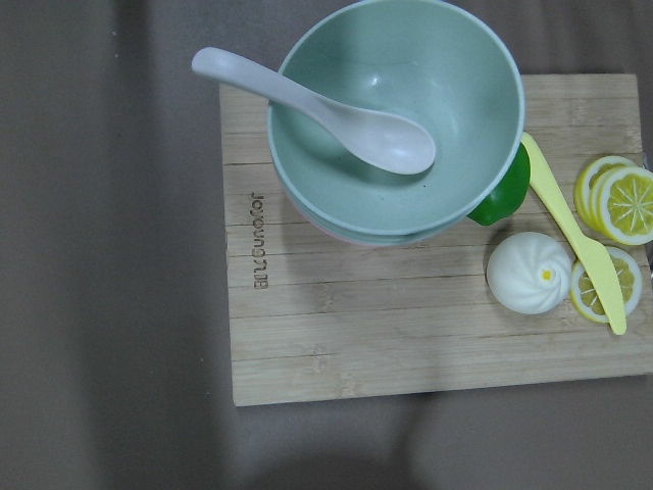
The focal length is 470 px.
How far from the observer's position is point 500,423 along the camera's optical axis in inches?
14.35

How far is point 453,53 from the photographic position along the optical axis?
273 millimetres

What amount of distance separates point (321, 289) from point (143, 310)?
0.433 feet

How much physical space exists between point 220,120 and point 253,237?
9.2 centimetres

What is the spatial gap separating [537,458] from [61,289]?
0.381m

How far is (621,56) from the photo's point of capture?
1.263 feet

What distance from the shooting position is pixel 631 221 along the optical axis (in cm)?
35.8

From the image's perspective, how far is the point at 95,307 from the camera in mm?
344

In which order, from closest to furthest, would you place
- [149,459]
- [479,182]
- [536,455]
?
1. [479,182]
2. [149,459]
3. [536,455]

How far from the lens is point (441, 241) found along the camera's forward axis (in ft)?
1.184

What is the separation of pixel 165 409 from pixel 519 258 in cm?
27.8

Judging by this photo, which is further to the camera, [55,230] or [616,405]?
[616,405]

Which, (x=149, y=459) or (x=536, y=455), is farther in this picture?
(x=536, y=455)

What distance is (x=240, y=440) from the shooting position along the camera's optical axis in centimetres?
34.9

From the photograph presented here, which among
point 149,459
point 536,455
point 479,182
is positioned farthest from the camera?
point 536,455

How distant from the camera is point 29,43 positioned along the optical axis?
34.7cm

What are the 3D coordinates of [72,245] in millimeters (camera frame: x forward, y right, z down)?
(345, -186, 1)

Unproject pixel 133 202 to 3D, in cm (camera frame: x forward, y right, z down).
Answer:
(34.9, -14.4, -3.0)

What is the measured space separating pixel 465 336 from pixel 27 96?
1.223 feet

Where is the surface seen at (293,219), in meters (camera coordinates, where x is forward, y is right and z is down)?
(0.350, -0.026, -0.017)

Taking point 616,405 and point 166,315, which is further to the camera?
point 616,405

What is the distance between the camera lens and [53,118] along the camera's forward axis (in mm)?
347

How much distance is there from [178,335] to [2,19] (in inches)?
10.53
